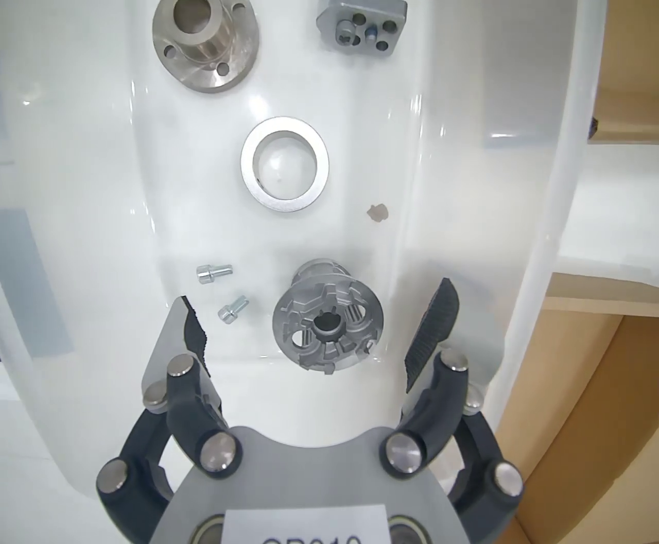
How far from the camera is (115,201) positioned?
161mm

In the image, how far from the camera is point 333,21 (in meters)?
0.121

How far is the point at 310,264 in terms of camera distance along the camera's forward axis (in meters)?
0.179

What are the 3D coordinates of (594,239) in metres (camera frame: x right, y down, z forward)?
(0.222, -0.026, 0.187)

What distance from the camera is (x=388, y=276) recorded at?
0.186 m

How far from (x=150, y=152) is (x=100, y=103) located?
0.135 feet

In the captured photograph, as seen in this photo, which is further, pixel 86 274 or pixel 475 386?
pixel 86 274

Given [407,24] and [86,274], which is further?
[86,274]

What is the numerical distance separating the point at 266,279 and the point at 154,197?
0.309 ft

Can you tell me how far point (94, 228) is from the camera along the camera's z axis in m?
0.166

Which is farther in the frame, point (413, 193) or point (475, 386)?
point (413, 193)

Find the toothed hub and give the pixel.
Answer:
(330, 330)

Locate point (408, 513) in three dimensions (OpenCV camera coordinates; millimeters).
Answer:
(18, 51, 49)

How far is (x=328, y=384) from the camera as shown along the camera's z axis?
0.220 meters

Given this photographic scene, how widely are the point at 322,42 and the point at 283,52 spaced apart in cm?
2.3

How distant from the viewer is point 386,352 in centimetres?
20.8

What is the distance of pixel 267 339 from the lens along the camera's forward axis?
20.3 cm

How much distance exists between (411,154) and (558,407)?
30.5 cm

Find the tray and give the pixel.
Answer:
(545, 205)
